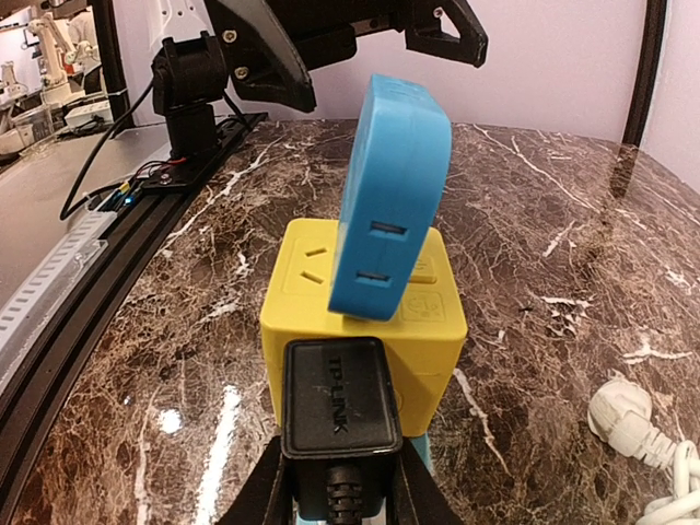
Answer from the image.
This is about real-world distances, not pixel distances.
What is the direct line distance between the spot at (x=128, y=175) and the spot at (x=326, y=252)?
about 41.9 cm
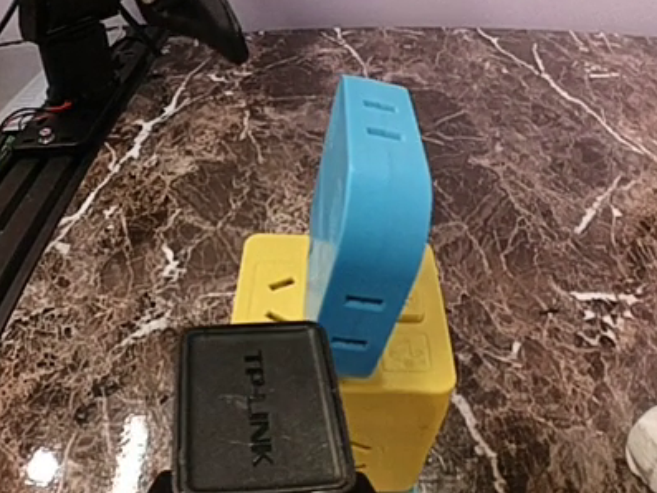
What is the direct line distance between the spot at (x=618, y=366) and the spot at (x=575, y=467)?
about 6.1 cm
